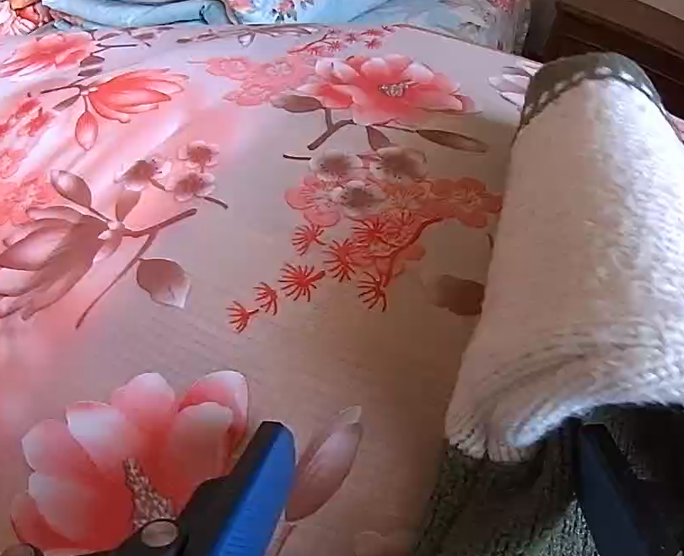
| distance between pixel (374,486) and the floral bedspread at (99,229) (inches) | 5.4 |
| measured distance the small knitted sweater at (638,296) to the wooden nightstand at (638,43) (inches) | 47.7 |
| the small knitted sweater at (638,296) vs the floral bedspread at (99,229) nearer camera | small knitted sweater |
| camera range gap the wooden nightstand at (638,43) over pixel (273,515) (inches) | 34.5 |
